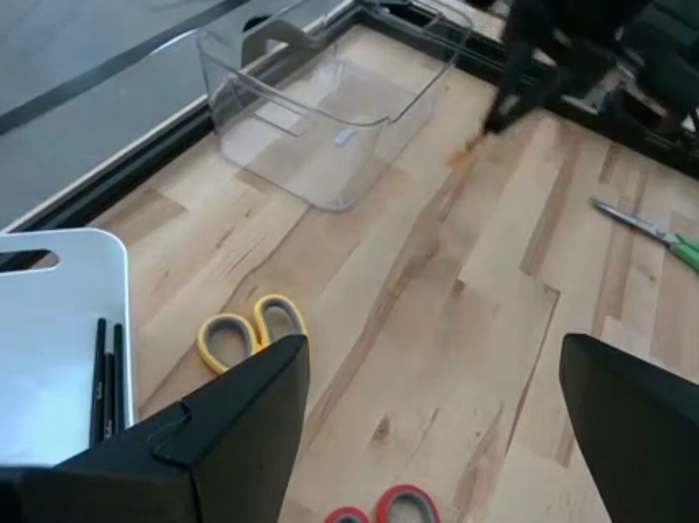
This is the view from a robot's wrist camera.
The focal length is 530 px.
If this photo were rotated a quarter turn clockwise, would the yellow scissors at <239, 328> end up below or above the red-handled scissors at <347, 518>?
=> above
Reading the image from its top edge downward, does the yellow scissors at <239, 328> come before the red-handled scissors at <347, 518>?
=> yes
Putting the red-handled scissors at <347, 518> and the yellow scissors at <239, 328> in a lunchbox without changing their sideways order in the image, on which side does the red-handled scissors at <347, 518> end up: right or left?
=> right
